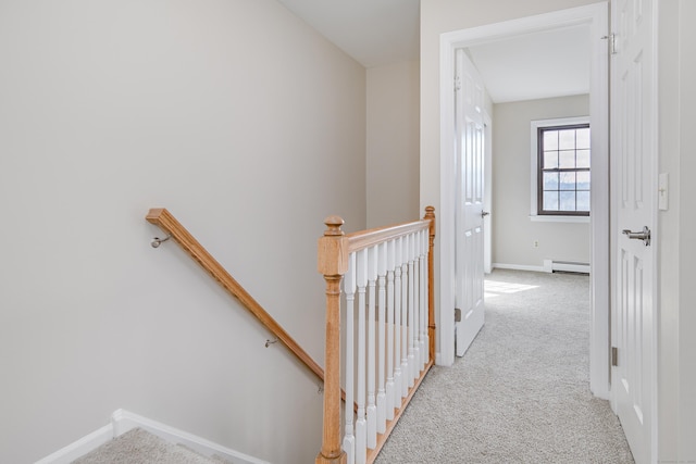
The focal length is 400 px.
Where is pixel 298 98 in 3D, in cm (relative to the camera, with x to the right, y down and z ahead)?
(-37, -101, 302)

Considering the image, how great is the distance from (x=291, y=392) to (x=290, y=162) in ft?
5.45

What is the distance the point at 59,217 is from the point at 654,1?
219cm

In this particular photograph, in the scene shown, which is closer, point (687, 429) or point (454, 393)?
point (687, 429)

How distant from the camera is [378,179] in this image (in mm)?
4055

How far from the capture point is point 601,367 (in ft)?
6.98

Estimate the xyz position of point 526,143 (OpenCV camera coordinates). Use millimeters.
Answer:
(2547, -1254, 5727)

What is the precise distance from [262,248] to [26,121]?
1.45 meters

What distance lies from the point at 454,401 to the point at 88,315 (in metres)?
1.76

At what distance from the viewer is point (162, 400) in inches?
75.0

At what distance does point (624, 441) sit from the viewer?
1.73 m

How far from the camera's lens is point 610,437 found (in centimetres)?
178

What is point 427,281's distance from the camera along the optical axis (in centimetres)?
254

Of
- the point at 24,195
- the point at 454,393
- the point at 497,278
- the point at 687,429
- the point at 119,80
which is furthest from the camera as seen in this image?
the point at 497,278

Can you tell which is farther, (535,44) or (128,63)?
(535,44)

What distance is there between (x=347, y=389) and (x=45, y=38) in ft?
5.61

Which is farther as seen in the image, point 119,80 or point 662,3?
point 119,80

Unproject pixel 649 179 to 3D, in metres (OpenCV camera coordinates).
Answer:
(1.03, -0.18, 1.37)

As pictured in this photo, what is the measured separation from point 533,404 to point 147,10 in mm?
2697

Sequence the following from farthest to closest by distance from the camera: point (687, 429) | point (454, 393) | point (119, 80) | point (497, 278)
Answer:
point (497, 278)
point (454, 393)
point (119, 80)
point (687, 429)

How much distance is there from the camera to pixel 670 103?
45.4 inches

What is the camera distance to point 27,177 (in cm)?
143

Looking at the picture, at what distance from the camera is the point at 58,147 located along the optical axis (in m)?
1.52
